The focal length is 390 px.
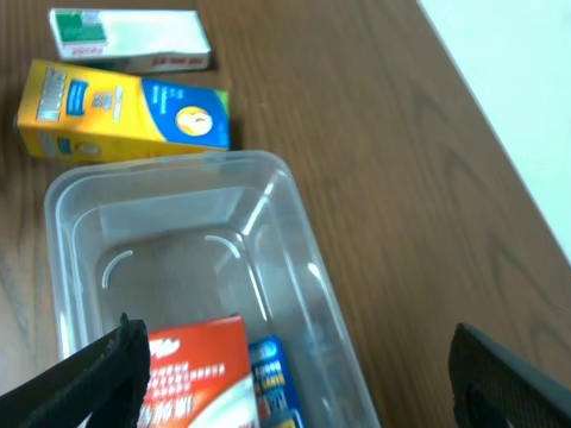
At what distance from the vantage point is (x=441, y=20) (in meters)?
0.528

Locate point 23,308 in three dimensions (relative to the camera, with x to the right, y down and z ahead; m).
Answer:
(-0.167, 0.060, 0.250)

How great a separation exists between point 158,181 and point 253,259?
11.0 cm

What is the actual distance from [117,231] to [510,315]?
37.0 centimetres

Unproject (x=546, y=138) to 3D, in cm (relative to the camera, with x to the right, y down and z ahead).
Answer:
(30.2, -8.7, 43.2)

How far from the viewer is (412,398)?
311mm

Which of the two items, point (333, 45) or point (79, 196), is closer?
point (79, 196)

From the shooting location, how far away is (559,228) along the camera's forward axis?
0.438 m

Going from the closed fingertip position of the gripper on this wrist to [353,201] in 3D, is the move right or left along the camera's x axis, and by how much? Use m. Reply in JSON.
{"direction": "right", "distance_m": 0.063}

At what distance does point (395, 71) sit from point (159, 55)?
10.97 inches

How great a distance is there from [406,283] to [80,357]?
31.9 cm

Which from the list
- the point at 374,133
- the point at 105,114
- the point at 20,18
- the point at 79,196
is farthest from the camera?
the point at 374,133

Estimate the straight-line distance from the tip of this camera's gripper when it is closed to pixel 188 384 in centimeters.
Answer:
13.8

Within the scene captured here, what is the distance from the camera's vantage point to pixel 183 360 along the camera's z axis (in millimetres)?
212

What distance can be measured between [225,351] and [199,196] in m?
0.100

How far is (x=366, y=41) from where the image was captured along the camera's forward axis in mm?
469

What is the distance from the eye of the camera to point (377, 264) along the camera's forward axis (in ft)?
1.149

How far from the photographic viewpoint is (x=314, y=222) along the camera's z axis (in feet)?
1.131

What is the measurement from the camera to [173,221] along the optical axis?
0.284 metres

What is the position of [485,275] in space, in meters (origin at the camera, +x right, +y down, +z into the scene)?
(0.206, 0.063, 0.387)

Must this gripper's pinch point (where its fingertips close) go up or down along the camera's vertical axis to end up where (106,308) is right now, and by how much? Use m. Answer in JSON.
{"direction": "down", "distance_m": 0.030}

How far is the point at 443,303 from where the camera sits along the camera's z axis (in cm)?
35.6

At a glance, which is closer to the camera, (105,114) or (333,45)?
(105,114)

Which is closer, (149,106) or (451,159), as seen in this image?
(149,106)

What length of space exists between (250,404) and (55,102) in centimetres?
23.3

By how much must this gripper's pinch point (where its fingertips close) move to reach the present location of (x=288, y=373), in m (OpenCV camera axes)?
(-0.001, 0.072, 0.161)

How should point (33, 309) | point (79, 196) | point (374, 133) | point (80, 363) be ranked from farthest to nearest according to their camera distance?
point (374, 133), point (33, 309), point (79, 196), point (80, 363)
